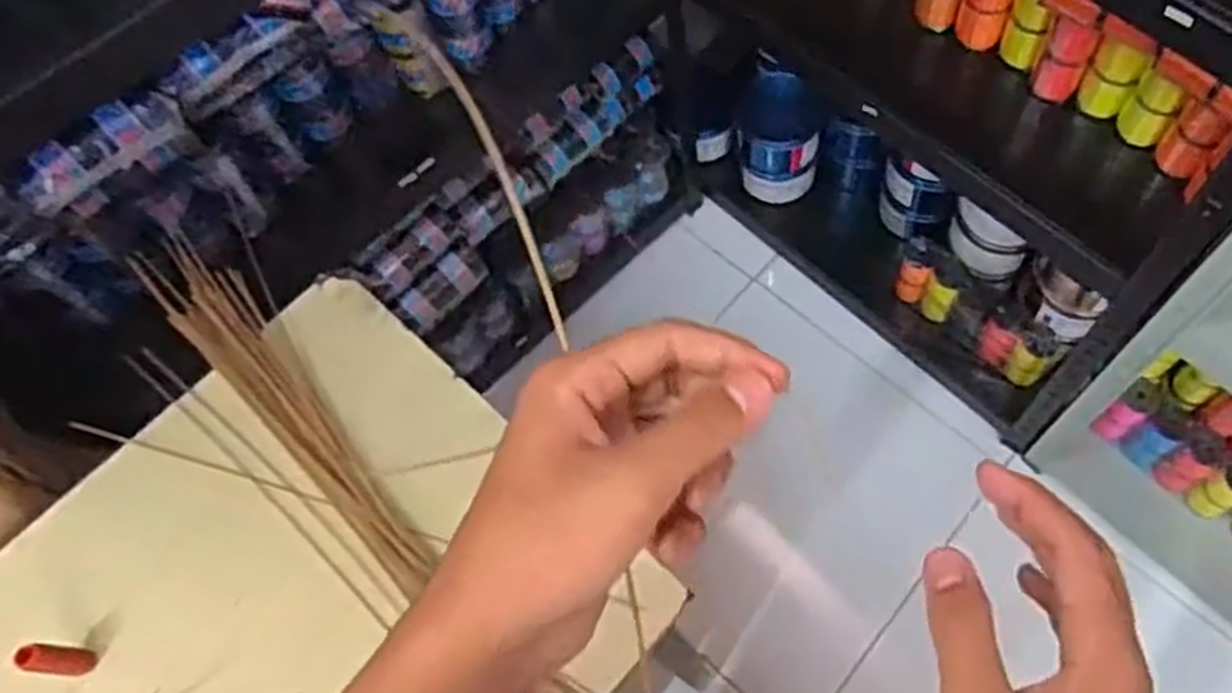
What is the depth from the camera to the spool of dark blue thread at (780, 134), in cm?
147.4
